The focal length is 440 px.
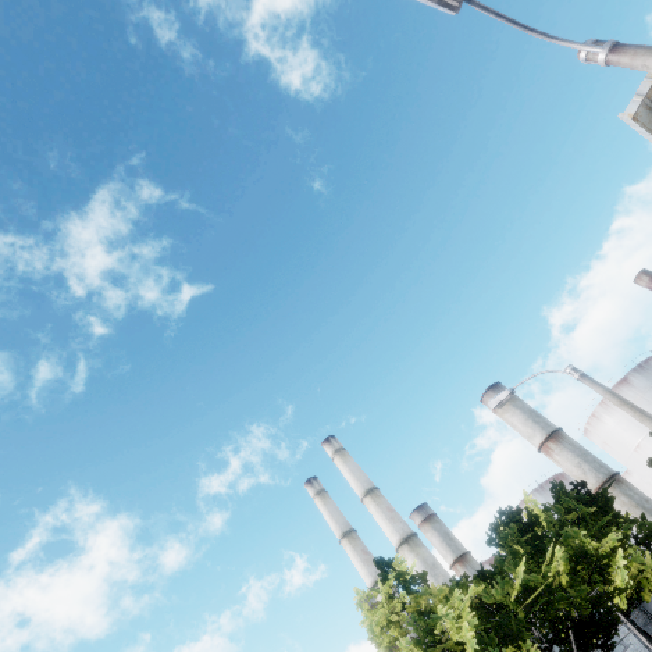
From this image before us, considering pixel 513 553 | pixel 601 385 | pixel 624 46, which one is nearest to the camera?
pixel 624 46

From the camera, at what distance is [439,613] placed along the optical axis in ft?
45.5

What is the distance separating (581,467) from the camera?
73.2 metres

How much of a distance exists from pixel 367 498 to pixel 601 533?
91.8 ft

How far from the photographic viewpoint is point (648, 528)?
3288 centimetres

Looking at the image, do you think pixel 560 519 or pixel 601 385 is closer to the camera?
pixel 601 385

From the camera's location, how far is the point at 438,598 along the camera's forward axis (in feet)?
49.4

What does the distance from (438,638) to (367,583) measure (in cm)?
3492

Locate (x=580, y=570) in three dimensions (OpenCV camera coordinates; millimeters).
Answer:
(9986, 9701, 16801)

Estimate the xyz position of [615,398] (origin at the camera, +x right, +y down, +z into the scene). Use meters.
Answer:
(7.56, 1.99, 11.71)

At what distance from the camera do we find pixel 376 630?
14957 mm

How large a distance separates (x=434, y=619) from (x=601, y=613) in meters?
6.00

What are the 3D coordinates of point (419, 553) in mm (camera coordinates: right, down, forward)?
(8766, 21615, 39888)

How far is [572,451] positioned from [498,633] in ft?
234

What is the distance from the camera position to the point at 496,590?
1525cm

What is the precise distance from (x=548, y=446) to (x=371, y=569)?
47.5 meters

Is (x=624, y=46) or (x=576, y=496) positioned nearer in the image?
(x=624, y=46)

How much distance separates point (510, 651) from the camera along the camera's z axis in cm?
1383

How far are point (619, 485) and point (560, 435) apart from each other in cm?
1133

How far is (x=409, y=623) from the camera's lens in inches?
543

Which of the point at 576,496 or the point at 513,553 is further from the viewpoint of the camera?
the point at 576,496

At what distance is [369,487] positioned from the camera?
45.8 metres

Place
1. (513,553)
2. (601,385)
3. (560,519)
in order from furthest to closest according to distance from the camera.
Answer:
(560,519)
(513,553)
(601,385)
